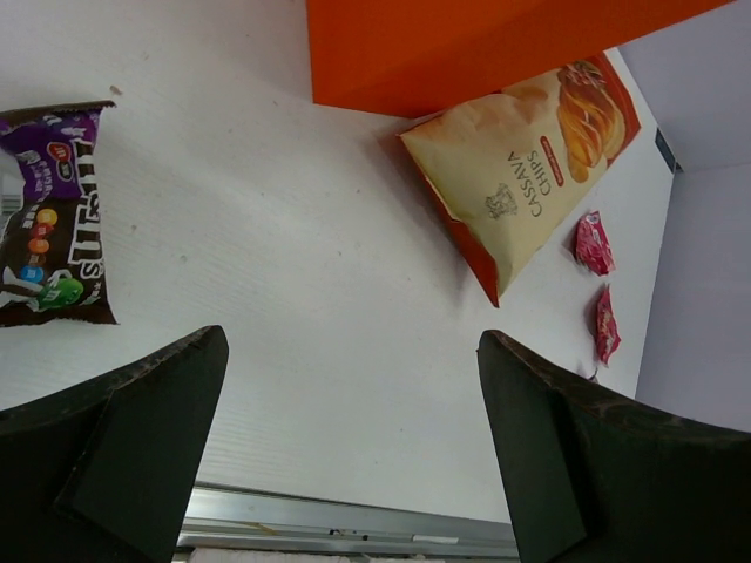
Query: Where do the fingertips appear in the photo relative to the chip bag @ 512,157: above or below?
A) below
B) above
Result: A)
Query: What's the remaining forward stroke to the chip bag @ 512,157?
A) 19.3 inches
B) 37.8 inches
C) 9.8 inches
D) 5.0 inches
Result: C)
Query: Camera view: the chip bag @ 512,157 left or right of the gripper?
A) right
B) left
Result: A)
